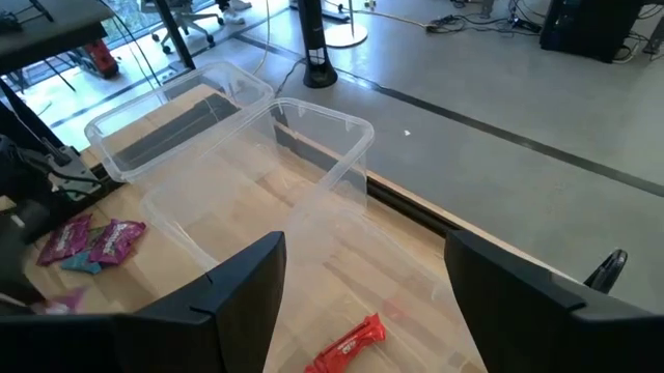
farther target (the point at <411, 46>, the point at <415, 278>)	The point at <411, 46>
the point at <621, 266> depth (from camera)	0.39 m
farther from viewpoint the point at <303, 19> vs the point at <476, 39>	The point at <476, 39>
